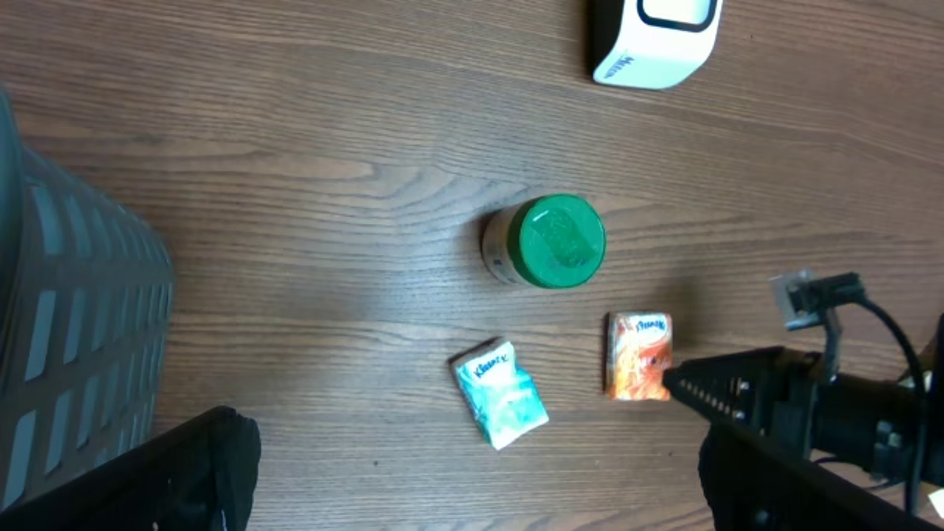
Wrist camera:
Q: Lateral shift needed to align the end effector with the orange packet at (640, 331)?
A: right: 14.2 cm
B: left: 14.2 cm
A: A: right: 14.2 cm
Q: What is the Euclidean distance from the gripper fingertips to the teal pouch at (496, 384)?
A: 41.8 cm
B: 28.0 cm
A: B: 28.0 cm
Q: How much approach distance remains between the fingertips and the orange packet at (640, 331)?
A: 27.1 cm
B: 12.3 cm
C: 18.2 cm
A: A: 27.1 cm
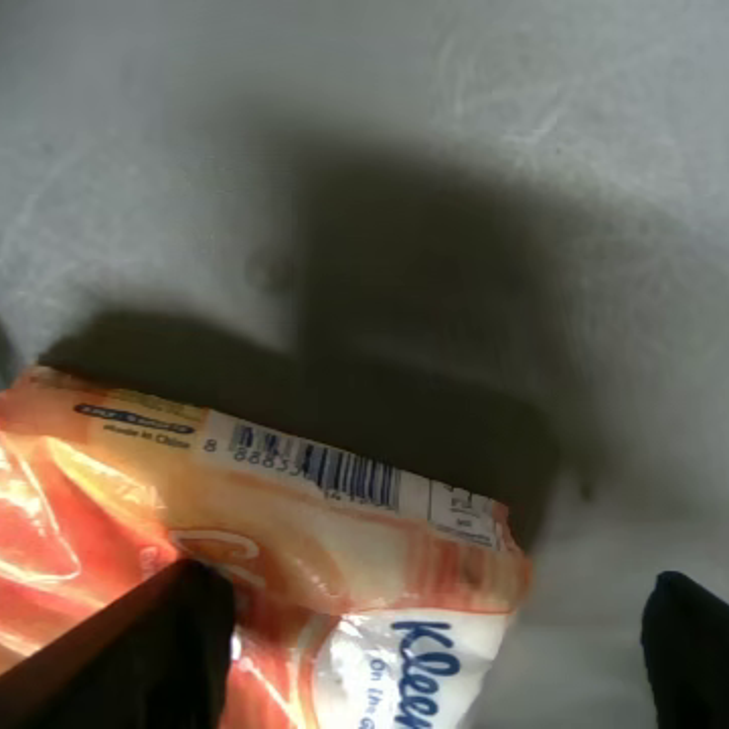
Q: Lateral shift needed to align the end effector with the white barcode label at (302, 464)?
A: left: 1.7 cm
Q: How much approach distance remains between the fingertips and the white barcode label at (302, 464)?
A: 0.6 cm
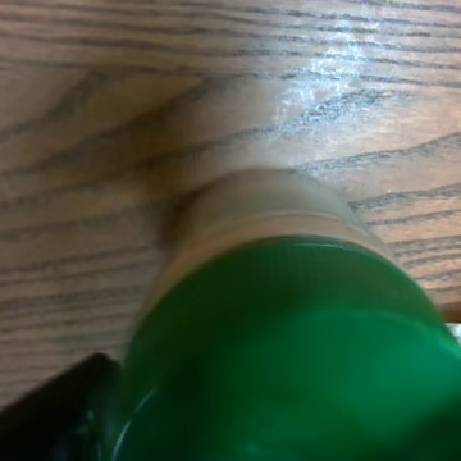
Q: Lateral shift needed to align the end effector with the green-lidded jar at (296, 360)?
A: right: 0.4 cm
